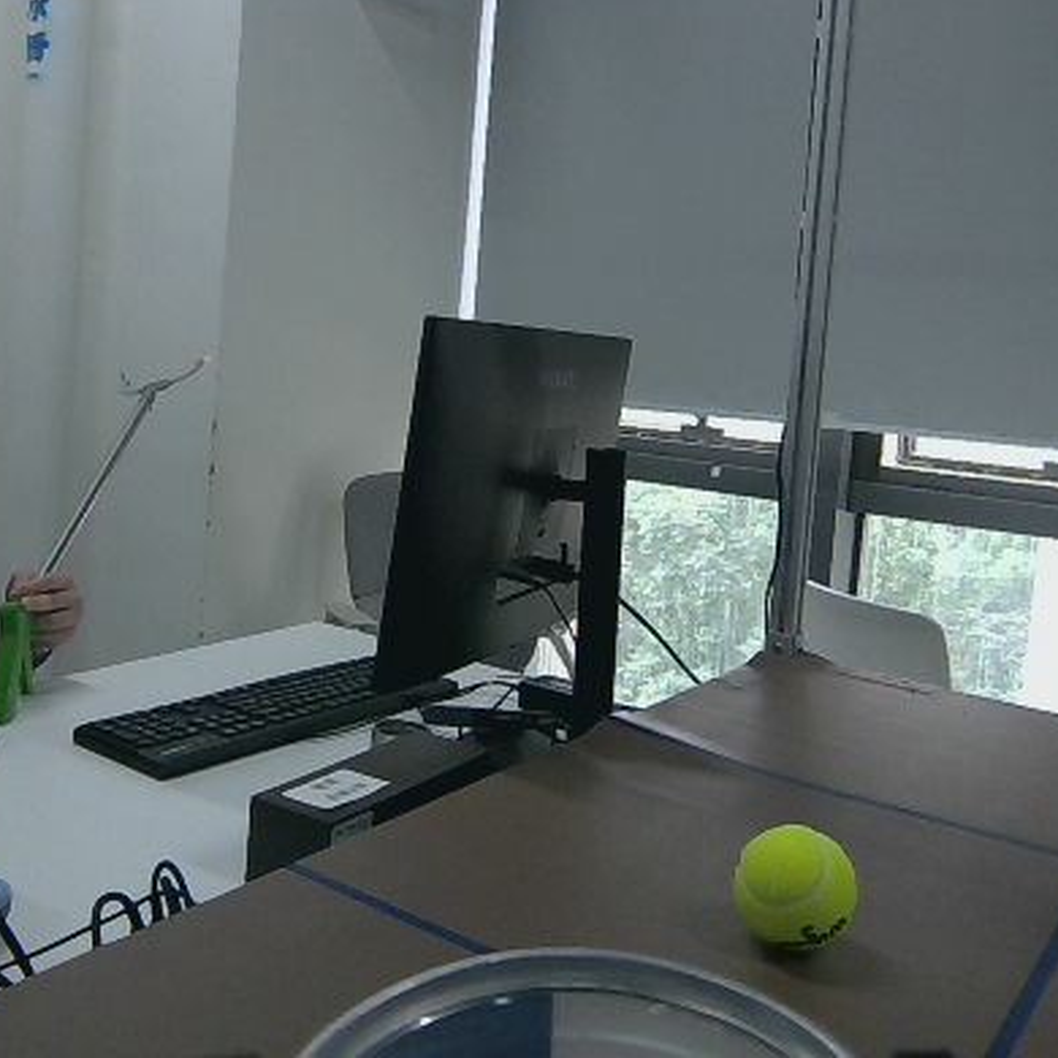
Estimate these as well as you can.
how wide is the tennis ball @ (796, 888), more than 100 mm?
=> no
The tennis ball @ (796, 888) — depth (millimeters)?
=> around 702 mm
